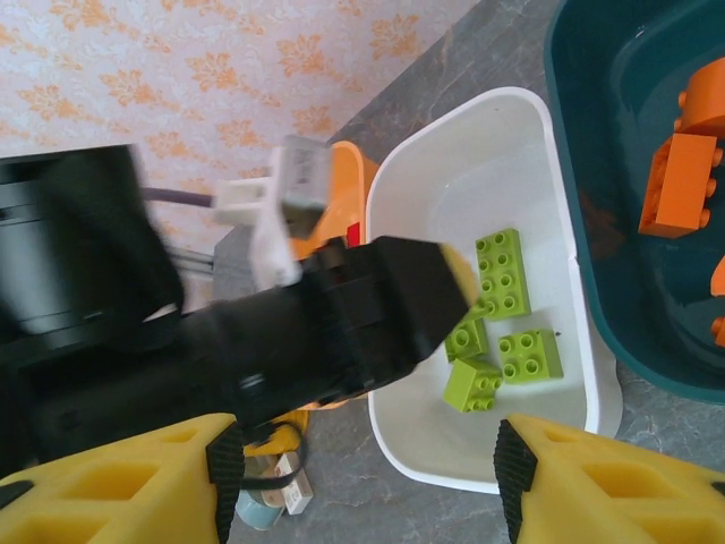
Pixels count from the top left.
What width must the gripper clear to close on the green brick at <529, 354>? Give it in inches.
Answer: around 1.4 in
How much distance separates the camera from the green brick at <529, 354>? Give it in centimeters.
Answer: around 28.2 cm
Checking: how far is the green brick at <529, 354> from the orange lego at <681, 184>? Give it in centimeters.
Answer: around 12.7 cm
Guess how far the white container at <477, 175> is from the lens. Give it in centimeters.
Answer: around 36.3 cm
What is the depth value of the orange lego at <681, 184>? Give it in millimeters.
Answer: around 224 mm
